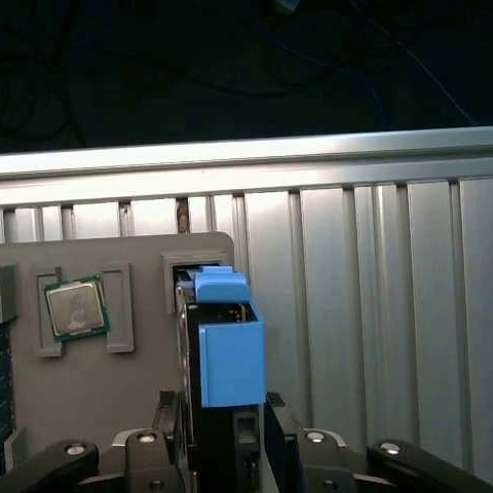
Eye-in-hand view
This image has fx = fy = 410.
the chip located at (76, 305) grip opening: 1.4 in
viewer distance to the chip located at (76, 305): 10.3 in
